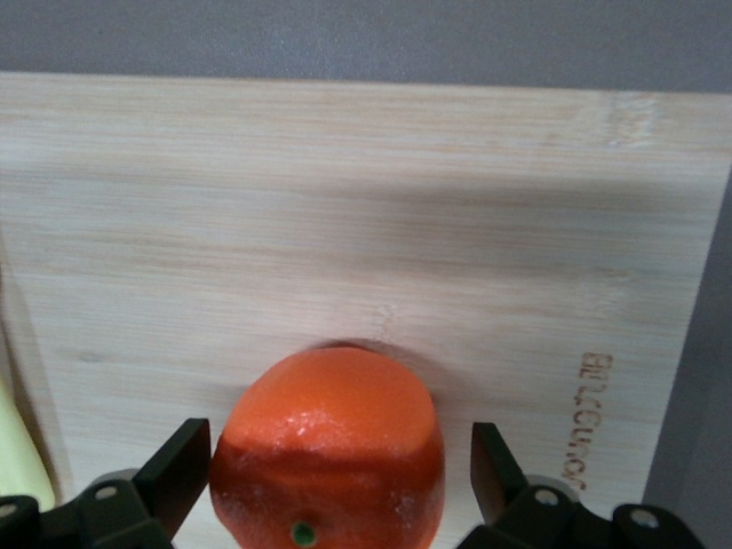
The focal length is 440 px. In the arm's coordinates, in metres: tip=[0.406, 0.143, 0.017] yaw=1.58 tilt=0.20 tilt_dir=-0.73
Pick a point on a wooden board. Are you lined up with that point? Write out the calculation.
Wooden board: at (201, 229)
Spot straight below the gripper: (341, 447)
Gap right in the image ≈ -0.050 m
Gap up in the image ≈ 0.079 m
Image right, in the arm's axes = (cos(yaw), sin(yaw)) = (cos(1.58), sin(1.58)) = (-0.009, 1.000)
Image up, in the arm's axes = (-sin(yaw), cos(yaw)) = (-1.000, -0.009)
Move = gap right * image right + gap up * image up = -0.050 * (-0.009, 1.000) + 0.079 * (-1.000, -0.009) = (-0.079, -0.051) m
Goal = tip + move = (0.406, 0.143) + (-0.079, -0.051) = (0.327, 0.092) m
Length of the move = sqrt((-0.079)^2 + (-0.051)^2) = 0.094 m
Lined up (within 0.02 m)? 0.094 >= 0.02, so no
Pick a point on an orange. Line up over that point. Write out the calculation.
Orange: at (328, 462)
Spot straight below the gripper: (341, 447)
Gap right in the image ≈ 0.005 m, ignoring height (the point only appears left of the landing spot because of the viewpoint)
Gap up in the image ≈ 0.023 m, ignoring height (the point only appears below the landing spot because of the viewpoint)
Image right, in the arm's axes = (cos(yaw), sin(yaw)) = (cos(1.58), sin(1.58)) = (-0.009, 1.000)
Image up, in the arm's axes = (-sin(yaw), cos(yaw)) = (-1.000, -0.009)
Move = gap right * image right + gap up * image up = 0.005 * (-0.009, 1.000) + 0.023 * (-1.000, -0.009) = (-0.023, 0.005) m
Goal = tip + move = (0.406, 0.143) + (-0.023, 0.005) = (0.383, 0.148) m
Length of the move = sqrt((-0.023)^2 + 0.005^2) = 0.024 m
Already lined up (within 0.02 m)? 0.024 >= 0.02, so no
